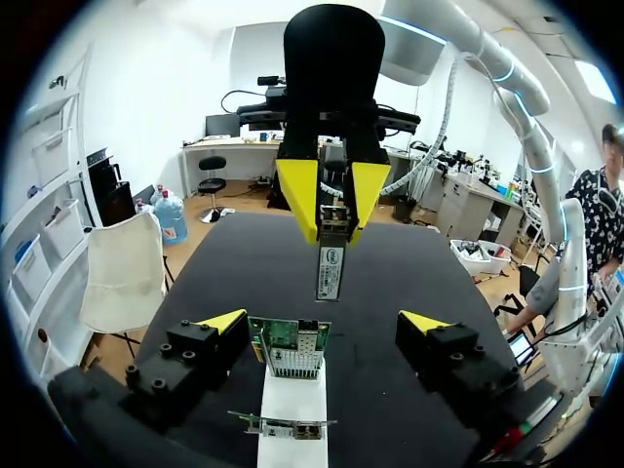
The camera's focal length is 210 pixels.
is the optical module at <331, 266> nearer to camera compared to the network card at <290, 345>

yes

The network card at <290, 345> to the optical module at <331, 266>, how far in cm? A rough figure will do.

10 cm

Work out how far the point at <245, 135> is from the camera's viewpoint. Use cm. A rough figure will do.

256 cm

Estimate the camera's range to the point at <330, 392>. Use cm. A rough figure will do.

21 cm

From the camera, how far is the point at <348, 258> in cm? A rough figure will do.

45 cm

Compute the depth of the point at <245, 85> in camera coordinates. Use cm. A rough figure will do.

218 cm

